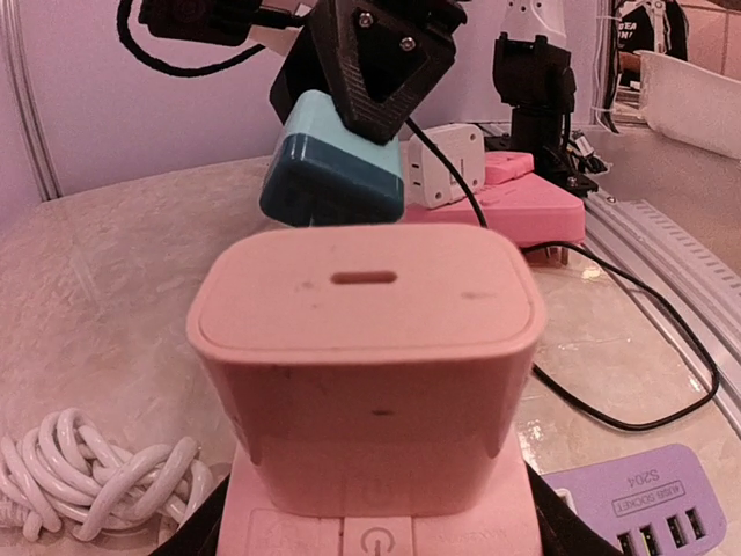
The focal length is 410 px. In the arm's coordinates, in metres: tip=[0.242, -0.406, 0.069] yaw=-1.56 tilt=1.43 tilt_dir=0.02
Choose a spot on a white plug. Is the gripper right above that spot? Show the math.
White plug: pixel (433, 188)
Going straight down, the gripper lands at: (376, 481)
Offset right in the picture: about 0.042 m
Offset up in the picture: about 0.215 m
Picture right, in the arm's axes = (cos(yaw), sin(yaw)) = (cos(-1.56), sin(-1.56)) = (0.011, -1.000)
Picture up, in the arm's axes = (-sin(yaw), cos(yaw)) = (1.000, 0.011)
Move = offset right * picture right + offset up * picture up = 0.042 * (0.011, -1.000) + 0.215 * (1.000, 0.011) = (0.215, -0.040) m
Target = tip + move = (0.242, -0.406) + (0.215, -0.040) = (0.457, -0.446) m
Length of the move = sqrt(0.215^2 + (-0.040)^2) = 0.219 m
Lined up (within 0.02 m)? 0.219 >= 0.02, so no
